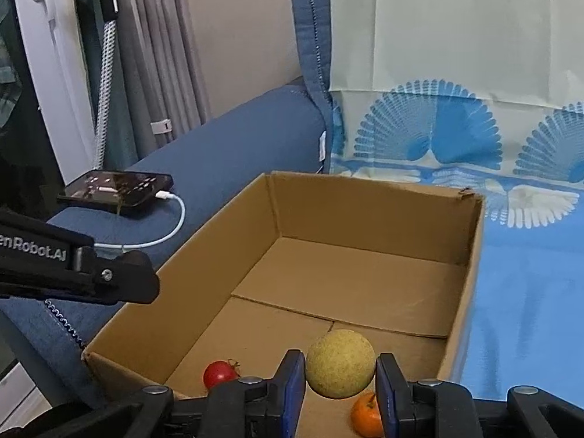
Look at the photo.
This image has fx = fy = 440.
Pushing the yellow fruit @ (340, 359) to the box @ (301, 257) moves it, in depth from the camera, farther
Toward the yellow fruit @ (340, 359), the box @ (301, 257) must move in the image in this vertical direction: down.
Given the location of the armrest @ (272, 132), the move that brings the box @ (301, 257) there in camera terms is 58 mm to the left, 201 mm up and 109 mm forward.
